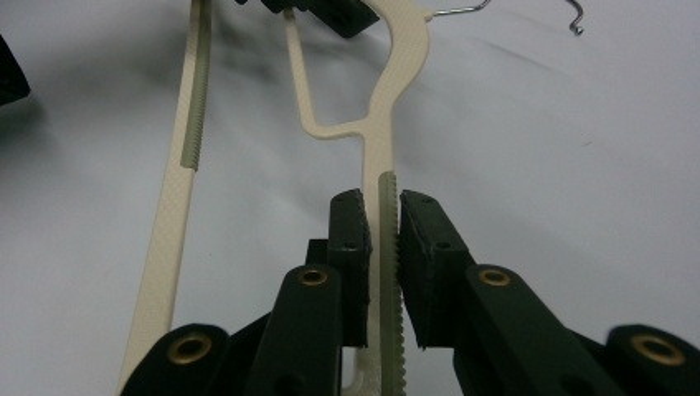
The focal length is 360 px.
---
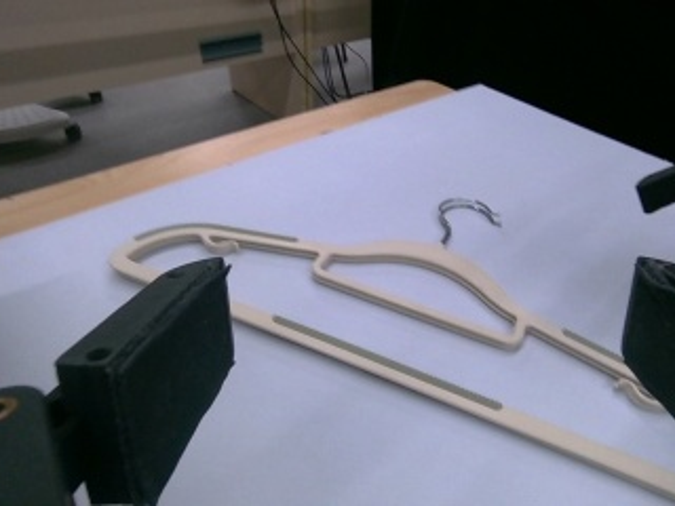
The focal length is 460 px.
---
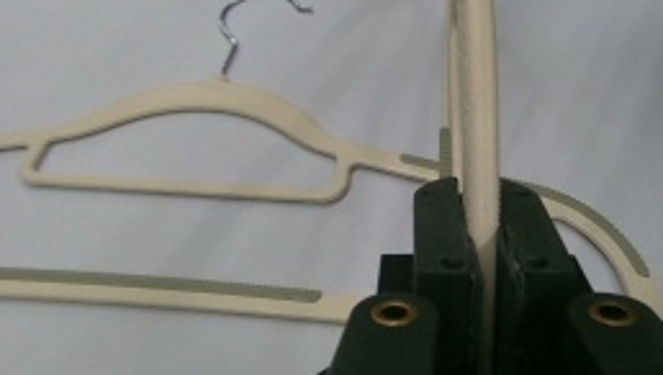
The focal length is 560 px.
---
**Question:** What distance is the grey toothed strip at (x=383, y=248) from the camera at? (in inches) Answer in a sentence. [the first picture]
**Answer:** Along the camera's viewing axis, the grey toothed strip at (x=383, y=248) is 4 inches out.

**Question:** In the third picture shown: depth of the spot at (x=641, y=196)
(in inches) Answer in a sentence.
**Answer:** The camera is separated from the spot at (x=641, y=196) by 9 inches.

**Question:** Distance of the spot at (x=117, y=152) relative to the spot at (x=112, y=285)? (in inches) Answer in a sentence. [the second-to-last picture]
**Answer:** A straight line from the spot at (x=112, y=285) to the spot at (x=117, y=152) would be 61 inches long.

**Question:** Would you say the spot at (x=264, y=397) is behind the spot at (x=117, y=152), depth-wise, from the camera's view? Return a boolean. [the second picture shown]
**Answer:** False

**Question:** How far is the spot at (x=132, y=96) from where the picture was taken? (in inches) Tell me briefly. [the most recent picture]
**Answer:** The spot at (x=132, y=96) sits 12 inches from the camera.

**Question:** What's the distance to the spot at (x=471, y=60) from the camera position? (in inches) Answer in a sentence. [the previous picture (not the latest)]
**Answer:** Along the camera's viewing axis, the spot at (x=471, y=60) is 50 inches out.

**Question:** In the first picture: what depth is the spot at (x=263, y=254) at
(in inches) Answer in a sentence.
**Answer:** The distance from the camera to the spot at (x=263, y=254) is 7 inches.

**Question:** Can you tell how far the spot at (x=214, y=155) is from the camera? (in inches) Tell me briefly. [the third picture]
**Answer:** The spot at (x=214, y=155) is at a depth of 11 inches.

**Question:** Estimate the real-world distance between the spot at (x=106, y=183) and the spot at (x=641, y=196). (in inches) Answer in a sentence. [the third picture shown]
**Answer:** The direct distance between the spot at (x=106, y=183) and the spot at (x=641, y=196) works out to 10 inches.

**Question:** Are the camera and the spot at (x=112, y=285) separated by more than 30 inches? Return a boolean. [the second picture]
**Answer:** False

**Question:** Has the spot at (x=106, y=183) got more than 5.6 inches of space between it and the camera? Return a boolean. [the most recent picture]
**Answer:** True

